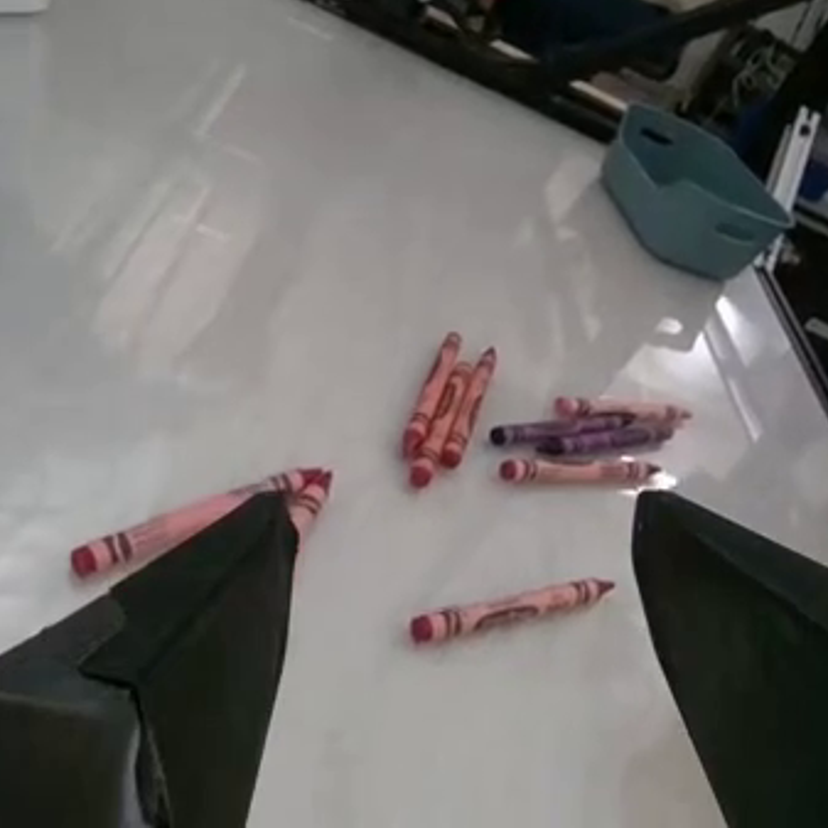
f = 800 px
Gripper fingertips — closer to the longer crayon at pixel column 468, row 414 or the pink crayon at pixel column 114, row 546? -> The pink crayon
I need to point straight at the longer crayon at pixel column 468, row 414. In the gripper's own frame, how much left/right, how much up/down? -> Right by 24 mm, down by 76 mm
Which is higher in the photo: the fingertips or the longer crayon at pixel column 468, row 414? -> The longer crayon at pixel column 468, row 414
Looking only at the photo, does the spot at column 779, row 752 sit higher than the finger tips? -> No
